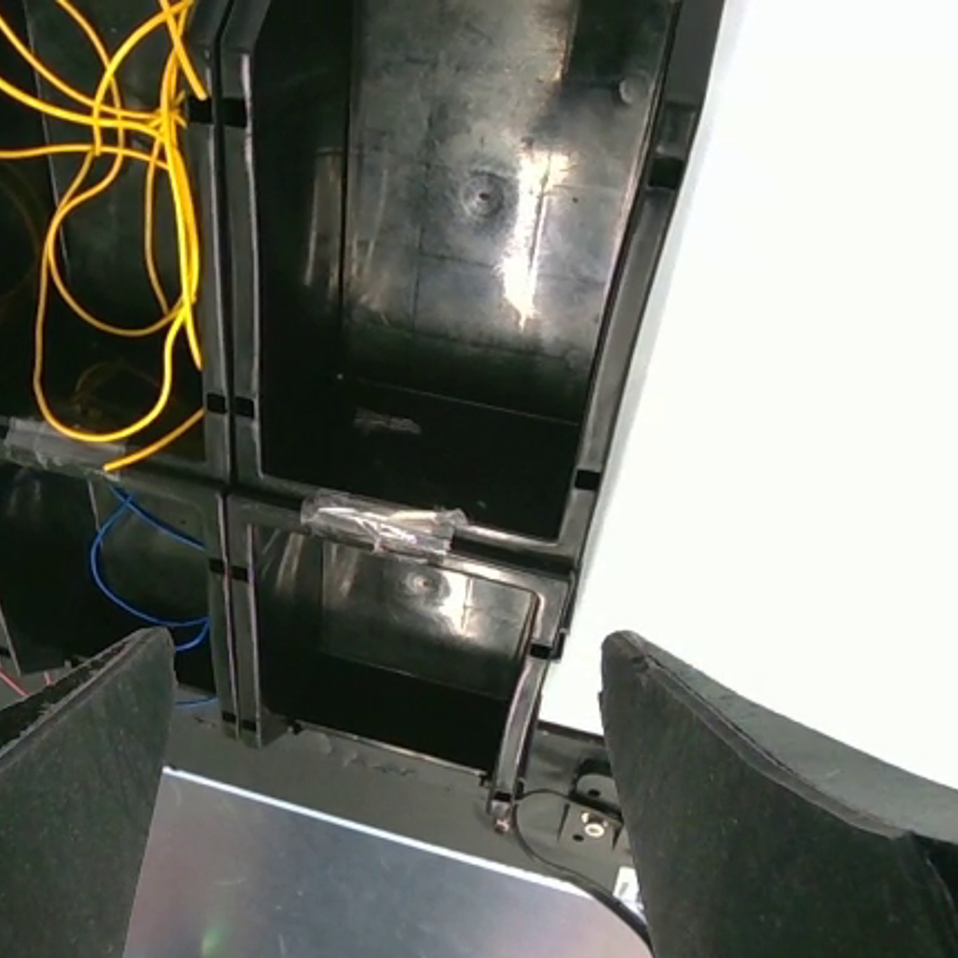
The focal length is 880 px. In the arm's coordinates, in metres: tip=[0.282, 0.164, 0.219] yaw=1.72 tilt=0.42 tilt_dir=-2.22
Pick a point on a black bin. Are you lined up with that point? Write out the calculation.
Black bin: pixel (453, 172)
Where the gripper would land: (558, 285)
Error right in the picture ≈ -0.039 m
Error up in the picture ≈ 0.037 m
Picture right, in the arm's axes = (cos(yaw), sin(yaw)) = (cos(1.72), sin(1.72)) = (-0.149, 0.989)
Picture up, in the arm's axes = (-sin(yaw), cos(yaw)) = (-0.989, -0.149)
Move = error right × picture right + error up × picture up = -0.039 × (-0.149, 0.989) + 0.037 × (-0.989, -0.149) = (-0.031, -0.044) m
Goal = tip + move = (0.282, 0.164) + (-0.031, -0.044) = (0.251, 0.120) m
Distance to move = √((-0.031)² + (-0.044)²) = 0.054 m
Lined up (within 0.02 m)? 0.054 ≥ 0.02, so no
